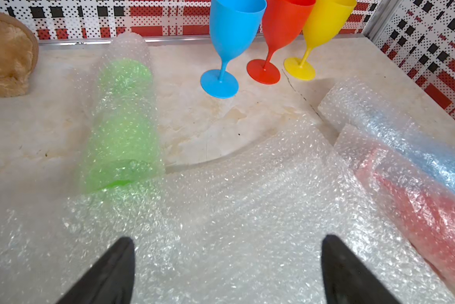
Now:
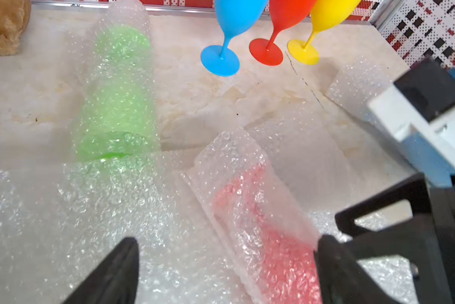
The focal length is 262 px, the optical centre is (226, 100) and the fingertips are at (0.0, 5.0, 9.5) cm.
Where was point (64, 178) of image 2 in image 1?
[69, 211]
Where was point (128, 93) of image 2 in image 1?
[132, 122]
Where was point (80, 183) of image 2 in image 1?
[84, 215]
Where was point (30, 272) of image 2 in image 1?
out of view
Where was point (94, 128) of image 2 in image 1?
[100, 158]
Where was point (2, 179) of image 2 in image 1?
[10, 218]
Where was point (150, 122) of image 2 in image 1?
[154, 148]
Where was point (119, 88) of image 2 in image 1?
[123, 118]
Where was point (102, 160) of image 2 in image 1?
[104, 190]
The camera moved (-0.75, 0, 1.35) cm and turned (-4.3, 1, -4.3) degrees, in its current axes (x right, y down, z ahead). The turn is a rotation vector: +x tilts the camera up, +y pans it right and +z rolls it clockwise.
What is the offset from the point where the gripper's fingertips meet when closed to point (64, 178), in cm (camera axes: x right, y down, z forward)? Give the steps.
In image 1: (69, 211)
Lens distortion: small
Without the rotation = (69, 211) rotated by (4.3, -1, 4.3) degrees = (60, 178)
Disparity in x = 60 − 64 = -4 px, too small to triangulate
Depth ≈ 21.3 cm
Right of the camera ≈ -13.2 cm
Down from the camera ≈ 5.9 cm
Offset = (right, down, depth) − fingertips = (-13.2, 5.9, 21.3) − (0.0, 5.0, 9.5) = (-13.2, 0.9, 11.8) cm
Between the fingers? no
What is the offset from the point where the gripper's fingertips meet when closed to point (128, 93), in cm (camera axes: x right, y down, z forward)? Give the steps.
In image 1: (132, 122)
Lens distortion: small
Without the rotation = (132, 122) rotated by (4.3, -1, 4.3) degrees = (126, 95)
Disparity in x = 126 − 128 = -2 px, too small to triangulate
Depth ≈ 29.4 cm
Right of the camera = (x − centre x) × depth ÷ focal length = (128 − 226) × 29.4 ÷ 262 = -11.0 cm
Down from the camera = (y − centre y) × depth ÷ focal length = (93 − 100) × 29.4 ÷ 262 = -0.8 cm
Offset = (right, down, depth) − fingertips = (-11.0, -0.8, 29.4) − (0.0, 5.0, 9.5) = (-11.0, -5.8, 19.9) cm
Between the fingers? no
